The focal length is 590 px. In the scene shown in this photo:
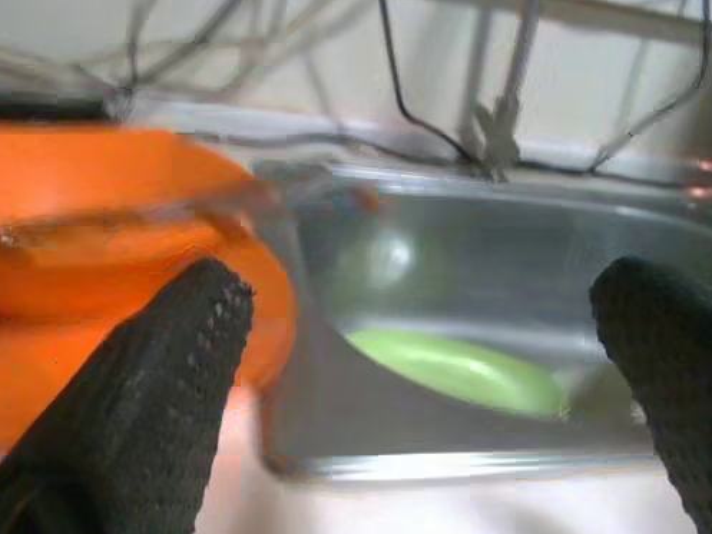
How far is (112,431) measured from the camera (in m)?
0.06

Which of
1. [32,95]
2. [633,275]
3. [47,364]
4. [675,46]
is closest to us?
[633,275]

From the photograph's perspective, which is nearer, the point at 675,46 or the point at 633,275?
the point at 633,275

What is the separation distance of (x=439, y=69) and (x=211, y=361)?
2.038ft

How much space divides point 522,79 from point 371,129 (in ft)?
0.57

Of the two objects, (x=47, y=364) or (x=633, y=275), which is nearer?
(x=633, y=275)

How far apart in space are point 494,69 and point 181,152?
425mm

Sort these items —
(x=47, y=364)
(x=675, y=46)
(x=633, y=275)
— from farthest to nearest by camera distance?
(x=675, y=46) → (x=47, y=364) → (x=633, y=275)

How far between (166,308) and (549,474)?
0.20m

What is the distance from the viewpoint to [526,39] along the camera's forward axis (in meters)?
0.58

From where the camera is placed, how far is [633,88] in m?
0.69

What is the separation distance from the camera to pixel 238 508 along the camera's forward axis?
0.21m

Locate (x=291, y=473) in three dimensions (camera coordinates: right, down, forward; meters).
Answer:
(-0.024, 0.077, 0.221)

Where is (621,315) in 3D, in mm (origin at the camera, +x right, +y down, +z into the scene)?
(44, 8, 94)

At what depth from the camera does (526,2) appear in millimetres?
572

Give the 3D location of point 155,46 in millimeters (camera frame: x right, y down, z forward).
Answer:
(-200, -220, 582)

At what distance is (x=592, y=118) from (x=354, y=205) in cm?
34.8

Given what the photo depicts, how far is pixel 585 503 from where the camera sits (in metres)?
0.23

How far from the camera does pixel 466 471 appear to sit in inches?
9.08

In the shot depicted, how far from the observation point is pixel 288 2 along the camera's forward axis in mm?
587

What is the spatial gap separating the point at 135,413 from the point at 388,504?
0.17 metres

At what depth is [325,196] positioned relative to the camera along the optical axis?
53.7 centimetres
